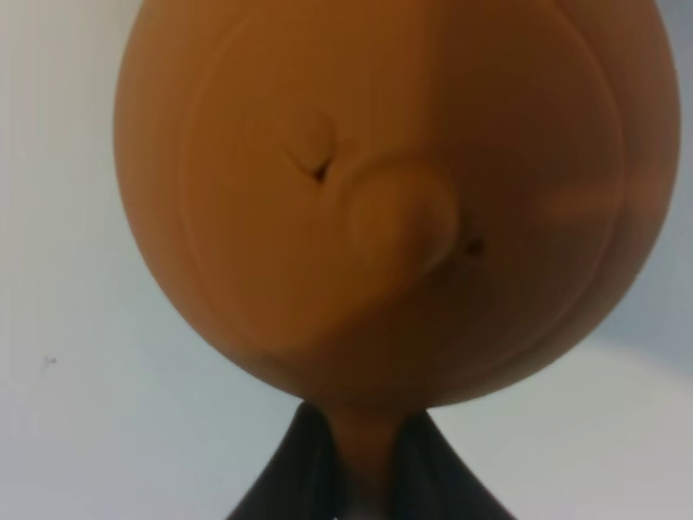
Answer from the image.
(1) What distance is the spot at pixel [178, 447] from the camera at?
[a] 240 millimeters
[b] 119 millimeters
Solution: a
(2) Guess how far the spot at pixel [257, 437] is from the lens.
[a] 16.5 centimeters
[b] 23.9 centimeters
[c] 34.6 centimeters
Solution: b
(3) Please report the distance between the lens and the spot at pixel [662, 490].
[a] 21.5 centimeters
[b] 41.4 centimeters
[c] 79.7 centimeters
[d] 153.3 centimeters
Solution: a
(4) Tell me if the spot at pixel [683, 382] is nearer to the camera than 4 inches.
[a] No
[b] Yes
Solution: a
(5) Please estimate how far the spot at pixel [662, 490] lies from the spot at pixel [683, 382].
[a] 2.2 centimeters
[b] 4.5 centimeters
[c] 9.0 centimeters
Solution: b
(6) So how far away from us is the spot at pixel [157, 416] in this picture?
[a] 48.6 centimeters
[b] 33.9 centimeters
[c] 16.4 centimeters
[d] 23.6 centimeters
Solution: d
